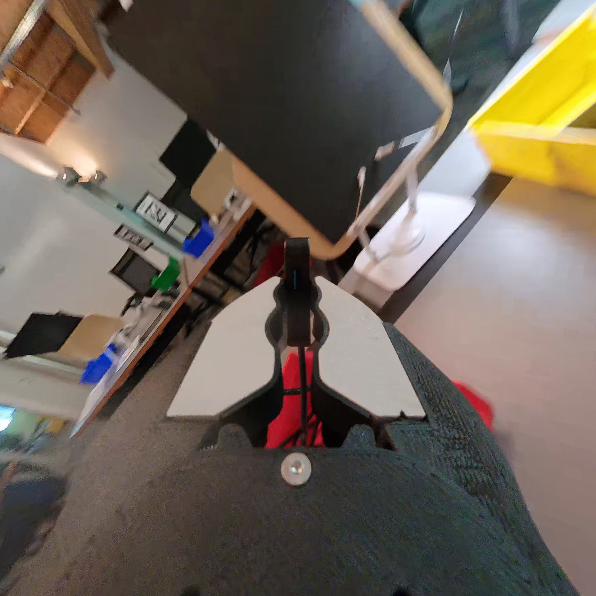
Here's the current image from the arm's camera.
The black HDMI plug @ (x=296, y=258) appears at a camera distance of 0.121 m.
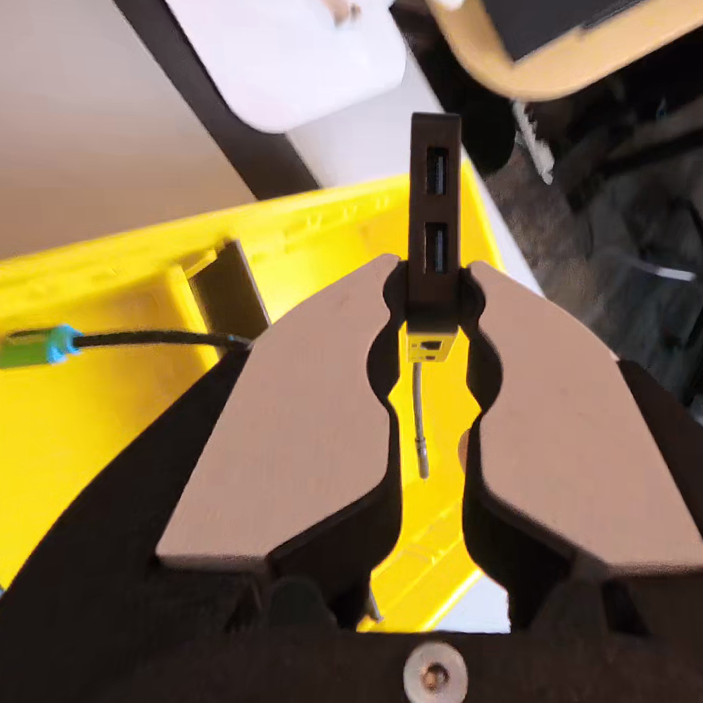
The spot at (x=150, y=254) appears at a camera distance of 0.231 m.
